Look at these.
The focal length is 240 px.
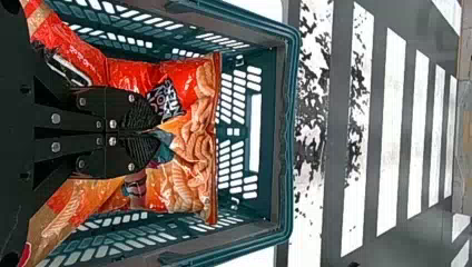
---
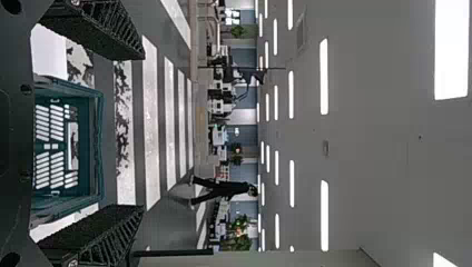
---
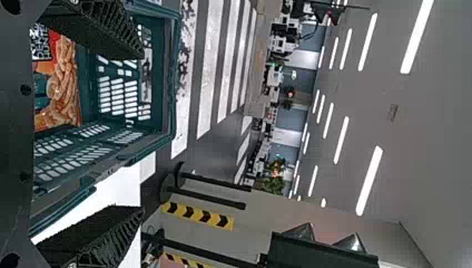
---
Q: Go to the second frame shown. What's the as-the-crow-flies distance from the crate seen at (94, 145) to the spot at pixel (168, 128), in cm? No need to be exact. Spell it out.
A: three hundred eighty-two centimetres
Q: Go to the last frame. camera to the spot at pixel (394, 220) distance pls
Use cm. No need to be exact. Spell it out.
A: three hundred three centimetres
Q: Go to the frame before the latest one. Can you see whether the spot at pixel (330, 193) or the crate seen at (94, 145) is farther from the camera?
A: the spot at pixel (330, 193)
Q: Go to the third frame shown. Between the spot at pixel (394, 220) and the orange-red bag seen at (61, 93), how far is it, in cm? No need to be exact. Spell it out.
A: three hundred seventy-one centimetres
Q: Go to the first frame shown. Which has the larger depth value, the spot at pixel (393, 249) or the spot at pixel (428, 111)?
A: the spot at pixel (428, 111)
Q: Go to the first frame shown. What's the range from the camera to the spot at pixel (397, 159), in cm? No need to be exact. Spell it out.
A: two hundred eighty-seven centimetres
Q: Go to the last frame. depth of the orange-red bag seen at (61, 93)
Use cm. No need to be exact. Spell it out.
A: thirty-one centimetres
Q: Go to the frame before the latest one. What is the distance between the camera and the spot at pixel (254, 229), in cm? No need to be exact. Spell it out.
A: one thousand three hundred forty-four centimetres
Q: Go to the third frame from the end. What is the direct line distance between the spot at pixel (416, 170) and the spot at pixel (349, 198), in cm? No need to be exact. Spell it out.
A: one hundred eighty-three centimetres
